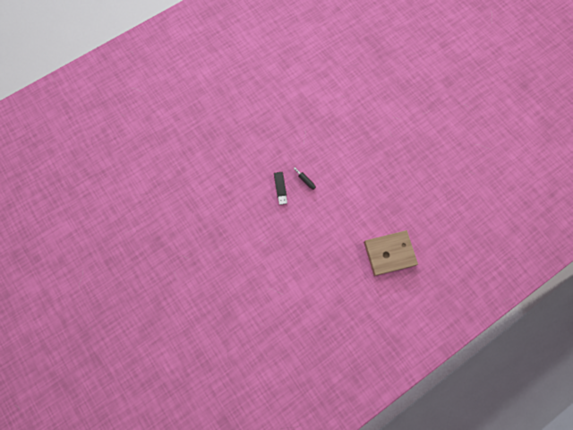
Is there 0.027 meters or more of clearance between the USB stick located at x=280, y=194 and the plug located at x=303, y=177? no
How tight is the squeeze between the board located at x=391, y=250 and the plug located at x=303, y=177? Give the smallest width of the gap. about 0.109 meters
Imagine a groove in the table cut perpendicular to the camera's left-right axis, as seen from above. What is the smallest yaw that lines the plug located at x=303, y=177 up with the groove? about 44 degrees
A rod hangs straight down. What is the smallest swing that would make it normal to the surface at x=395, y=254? about 0 degrees
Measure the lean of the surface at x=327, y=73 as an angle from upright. about 90 degrees
